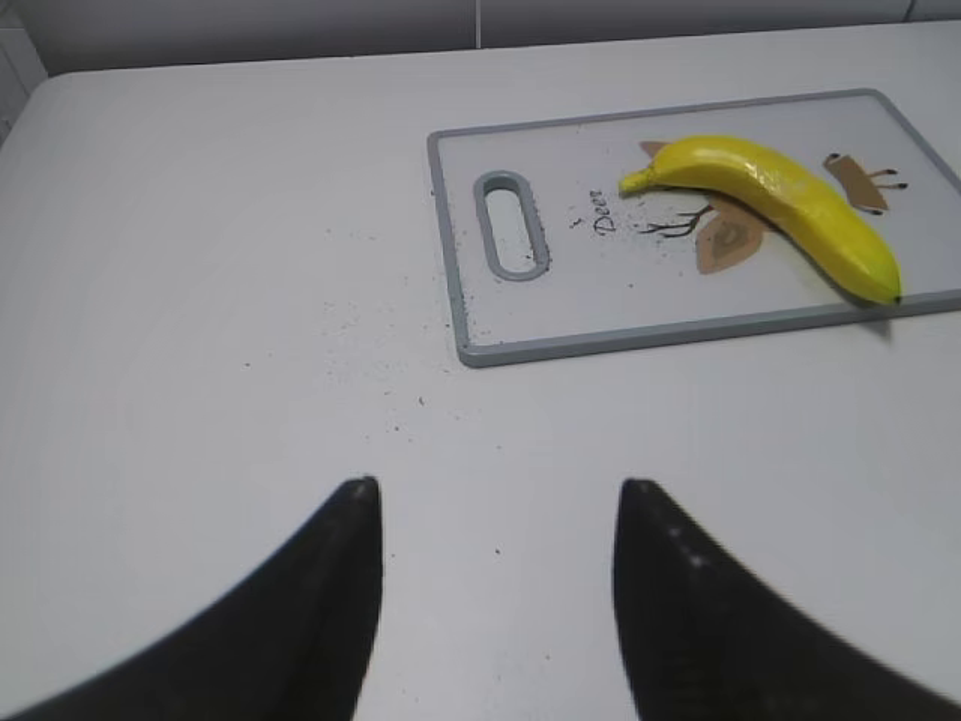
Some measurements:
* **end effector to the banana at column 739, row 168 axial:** 391 mm
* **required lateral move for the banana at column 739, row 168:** right
